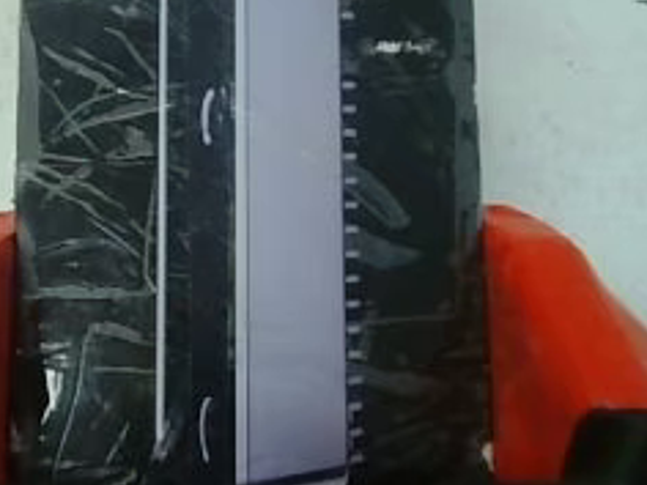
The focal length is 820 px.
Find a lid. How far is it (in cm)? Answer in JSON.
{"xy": [239, 141], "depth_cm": 10.8}
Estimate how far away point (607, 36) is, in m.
0.17
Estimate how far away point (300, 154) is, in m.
0.11
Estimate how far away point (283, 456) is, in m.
0.10
